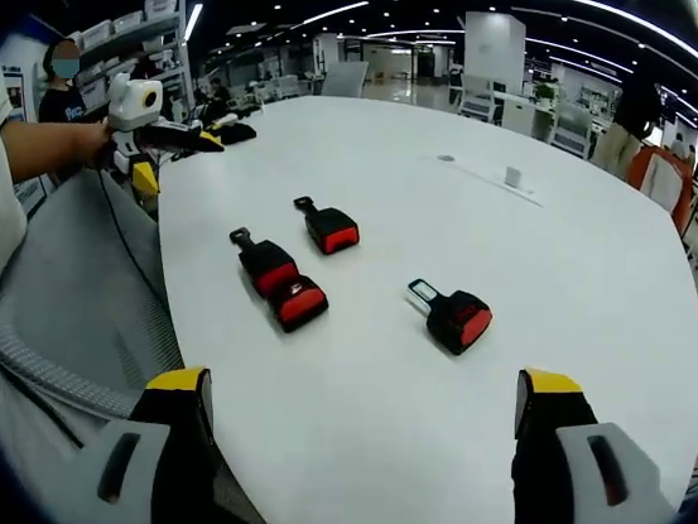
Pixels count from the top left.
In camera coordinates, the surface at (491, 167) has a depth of 61 centimeters.
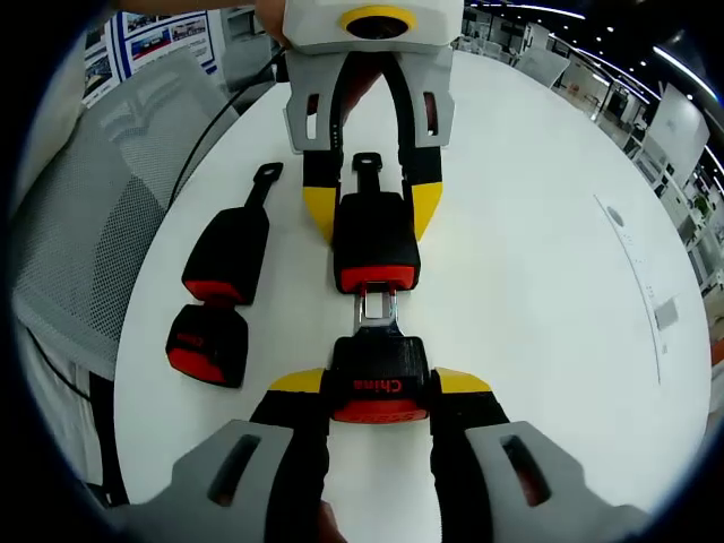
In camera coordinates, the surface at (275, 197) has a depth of 21 centimeters.
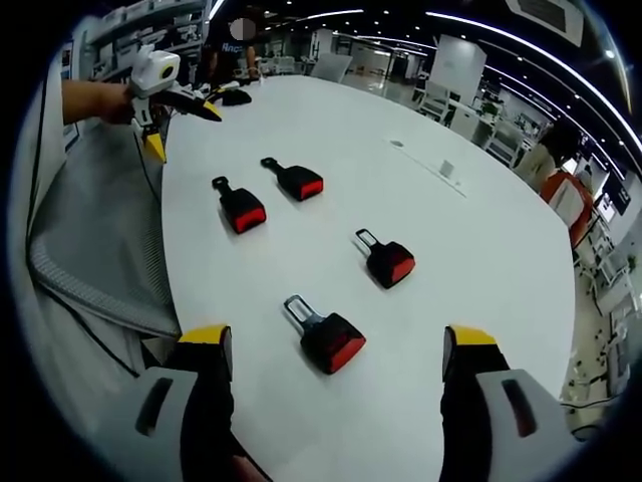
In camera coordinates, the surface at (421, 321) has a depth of 23 centimeters.
